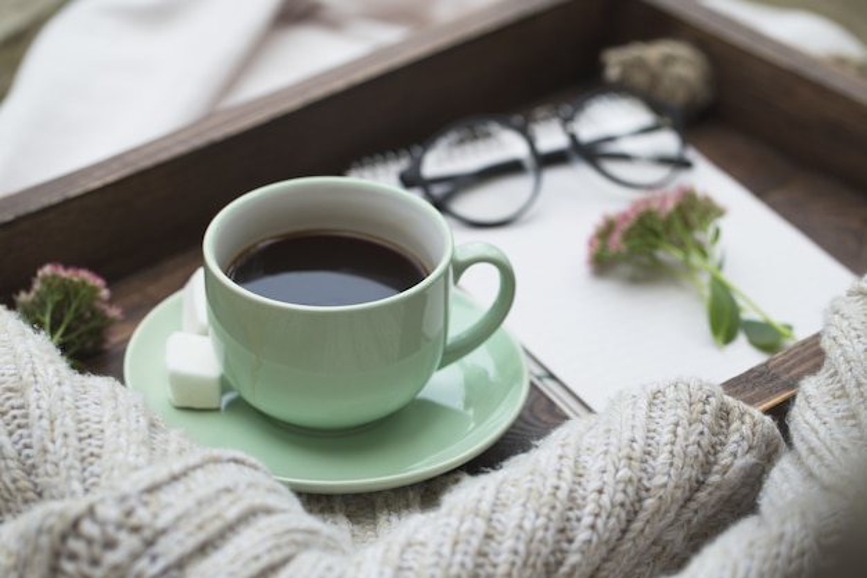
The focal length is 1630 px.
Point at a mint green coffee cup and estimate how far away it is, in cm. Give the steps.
Position in the image: (341, 336)
Edge pixels: (208, 316), (513, 289)
Apparent span = sqrt((513 - 208)^2 + (316 - 289)^2) = 306 px
Real span: about 10.3 cm
Depth = focal length * real span / apparent span = 1630 * 10.3 / 306 = 54.9 cm
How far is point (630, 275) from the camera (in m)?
0.69
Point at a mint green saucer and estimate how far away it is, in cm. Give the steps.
Position in the image: (367, 449)
Edge pixels: (126, 383), (514, 419)
Apparent span = sqrt((514 - 126)^2 + (419 - 383)^2) = 390 px
Real span: about 13.7 cm
Depth = focal length * real span / apparent span = 1630 * 13.7 / 390 = 57.3 cm
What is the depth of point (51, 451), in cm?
50.7
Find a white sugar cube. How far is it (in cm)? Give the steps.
Position in the image: (193, 372)
Edge pixels: (182, 331), (202, 408)
Apparent span = sqrt((202 - 182)^2 + (408 - 331)^2) = 80 px
Real span: about 2.8 cm
Depth = focal length * real span / apparent span = 1630 * 2.8 / 80 = 57.0 cm
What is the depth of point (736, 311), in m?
0.65
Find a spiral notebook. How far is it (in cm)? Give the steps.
Position in the image: (622, 307)
Edge pixels: (348, 173), (838, 294)
Apparent span = sqrt((838 - 348)^2 + (294 - 173)^2) = 505 px
Real span: about 20.9 cm
Depth = focal length * real span / apparent span = 1630 * 20.9 / 505 = 67.5 cm
